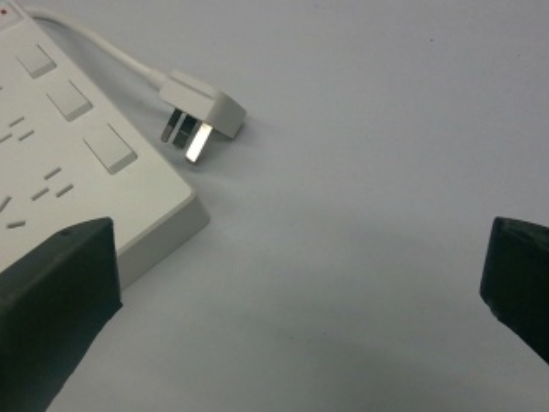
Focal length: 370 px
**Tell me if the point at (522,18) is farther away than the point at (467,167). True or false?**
true

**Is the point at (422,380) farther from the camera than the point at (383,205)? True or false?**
false

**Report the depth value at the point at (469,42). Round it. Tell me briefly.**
Around 22 cm.

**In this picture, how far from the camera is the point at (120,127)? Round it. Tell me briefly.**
Roughly 17 cm.

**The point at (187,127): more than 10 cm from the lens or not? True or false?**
true

